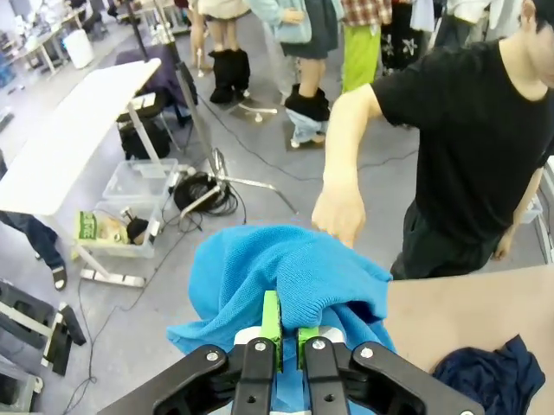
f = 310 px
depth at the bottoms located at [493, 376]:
0.5 m
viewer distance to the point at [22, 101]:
4.1 m
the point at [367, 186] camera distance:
2.0 m
